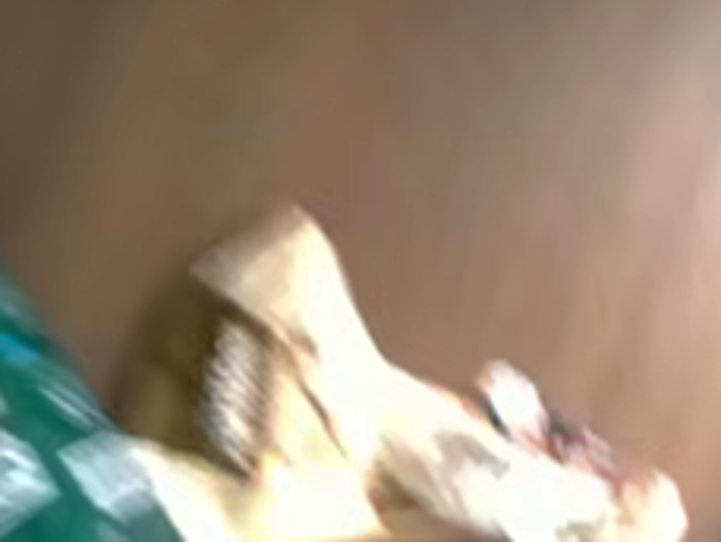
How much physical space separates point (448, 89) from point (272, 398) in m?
0.139

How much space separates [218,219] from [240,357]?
63 millimetres

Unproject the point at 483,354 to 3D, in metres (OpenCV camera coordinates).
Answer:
(0.049, 0.033, 0.407)

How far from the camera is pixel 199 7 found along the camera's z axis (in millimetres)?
406

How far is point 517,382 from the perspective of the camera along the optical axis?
0.407 meters

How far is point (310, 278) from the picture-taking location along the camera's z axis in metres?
0.377

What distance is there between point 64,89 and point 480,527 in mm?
240

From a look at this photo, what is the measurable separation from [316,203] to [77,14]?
12.0 centimetres

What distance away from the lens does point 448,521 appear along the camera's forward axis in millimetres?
409

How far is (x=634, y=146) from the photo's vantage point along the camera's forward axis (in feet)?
1.320

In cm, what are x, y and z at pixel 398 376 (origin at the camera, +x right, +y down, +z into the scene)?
(1.5, 4.1, 39.3)

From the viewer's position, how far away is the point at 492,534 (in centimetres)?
40.8

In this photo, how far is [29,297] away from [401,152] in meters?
0.160

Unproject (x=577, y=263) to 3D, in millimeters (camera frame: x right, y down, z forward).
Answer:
(87, -3, 405)

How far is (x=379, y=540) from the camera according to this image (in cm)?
41.2

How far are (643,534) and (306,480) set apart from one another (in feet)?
0.456

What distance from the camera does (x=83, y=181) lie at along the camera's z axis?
0.410 m

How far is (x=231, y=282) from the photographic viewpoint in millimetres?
392
